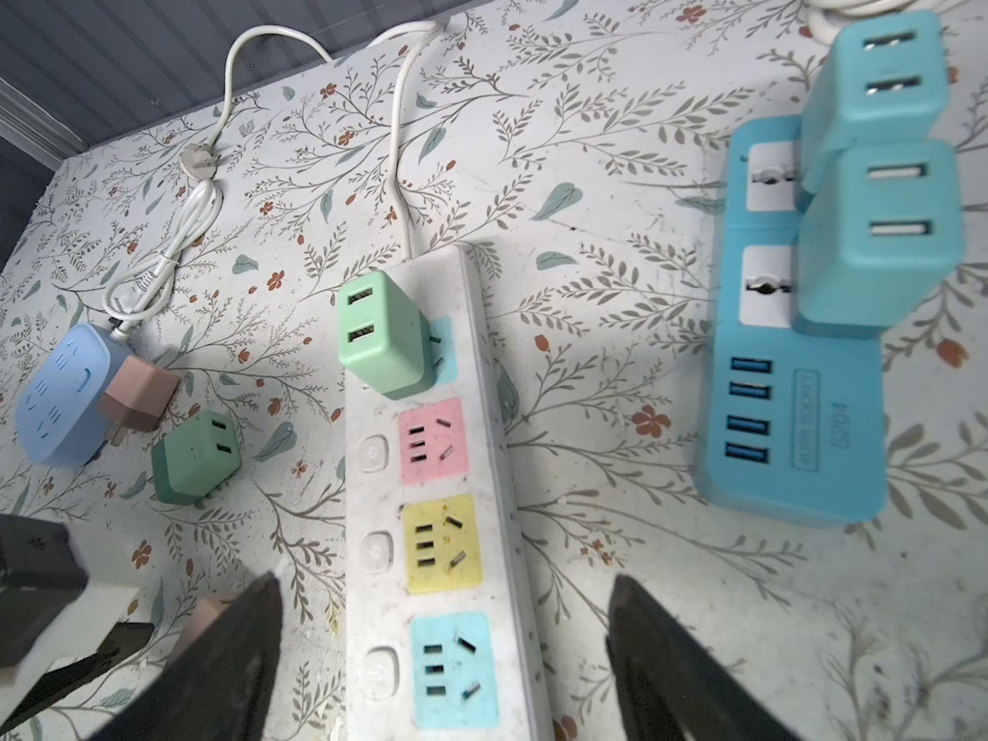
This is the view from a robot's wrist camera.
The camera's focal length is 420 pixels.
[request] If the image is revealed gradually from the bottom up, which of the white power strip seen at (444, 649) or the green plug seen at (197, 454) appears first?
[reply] The white power strip.
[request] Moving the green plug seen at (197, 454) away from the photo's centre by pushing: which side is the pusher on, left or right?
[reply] Right.
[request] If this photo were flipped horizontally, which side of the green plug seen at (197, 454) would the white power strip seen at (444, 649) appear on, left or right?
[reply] Left.
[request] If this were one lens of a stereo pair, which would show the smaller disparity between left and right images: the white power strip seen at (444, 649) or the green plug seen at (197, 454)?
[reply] The green plug.
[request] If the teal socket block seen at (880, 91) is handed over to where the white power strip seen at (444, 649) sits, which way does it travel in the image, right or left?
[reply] Left.
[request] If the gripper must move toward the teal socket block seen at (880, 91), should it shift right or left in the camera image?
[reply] Right.
